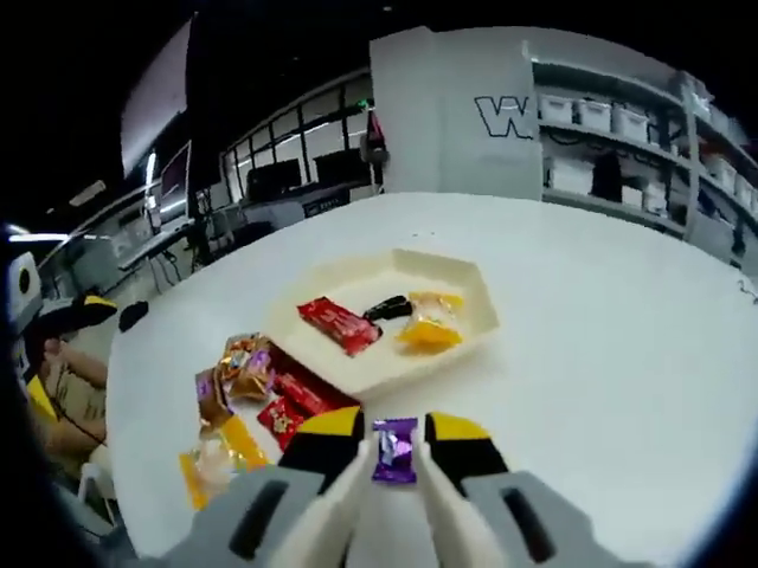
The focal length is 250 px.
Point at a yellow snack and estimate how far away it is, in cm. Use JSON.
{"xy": [430, 331], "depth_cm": 19.3}
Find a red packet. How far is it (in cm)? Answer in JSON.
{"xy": [351, 330], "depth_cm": 20.9}
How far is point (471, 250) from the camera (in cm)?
39.1
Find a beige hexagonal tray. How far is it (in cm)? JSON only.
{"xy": [357, 283], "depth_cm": 30.9}
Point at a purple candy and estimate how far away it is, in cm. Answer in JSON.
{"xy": [393, 470], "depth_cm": 10.3}
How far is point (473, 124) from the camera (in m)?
1.937
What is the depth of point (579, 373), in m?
0.153
